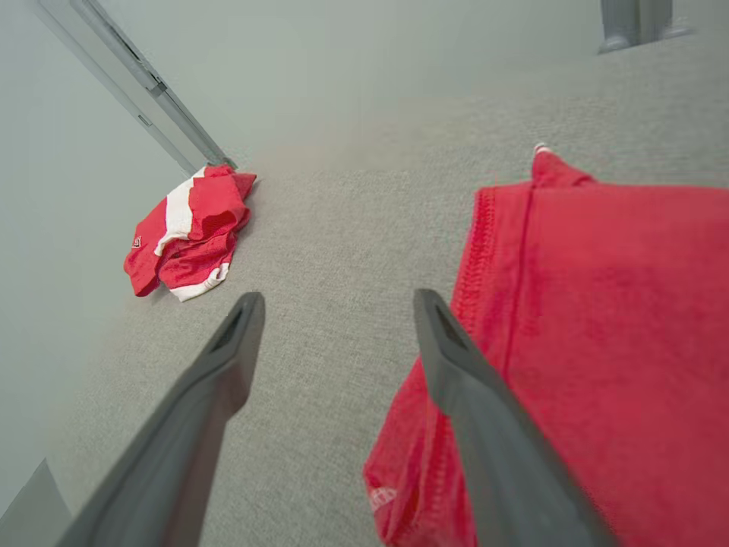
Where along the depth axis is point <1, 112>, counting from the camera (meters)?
Point <1, 112> sits about 0.732 m away.
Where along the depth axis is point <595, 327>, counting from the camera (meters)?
Point <595, 327> sits about 0.113 m away.
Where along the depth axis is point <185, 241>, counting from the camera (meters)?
Point <185, 241> sits about 0.366 m away.
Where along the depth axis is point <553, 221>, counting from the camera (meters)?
Point <553, 221> sits about 0.129 m away.
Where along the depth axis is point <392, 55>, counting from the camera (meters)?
Point <392, 55> sits about 0.685 m away.
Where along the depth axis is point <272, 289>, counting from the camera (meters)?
Point <272, 289> sits about 0.286 m away.
